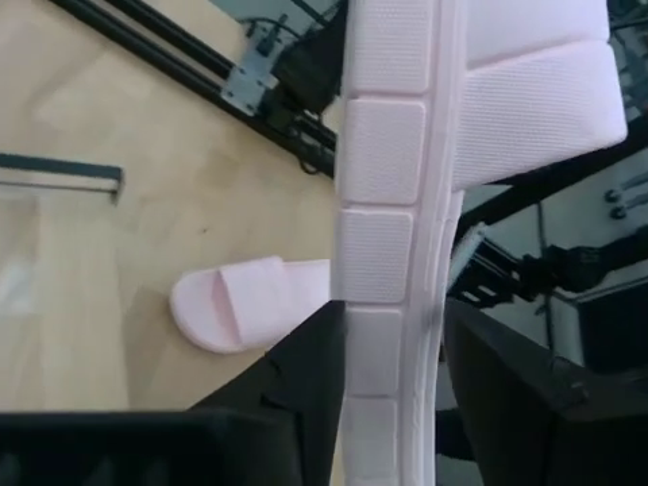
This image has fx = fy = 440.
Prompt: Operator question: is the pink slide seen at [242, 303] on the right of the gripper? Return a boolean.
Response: false

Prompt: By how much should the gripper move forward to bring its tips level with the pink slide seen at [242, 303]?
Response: 0.321 meters

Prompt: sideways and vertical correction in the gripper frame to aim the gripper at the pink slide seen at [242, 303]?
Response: left: 0.135 meters, down: 0.160 meters

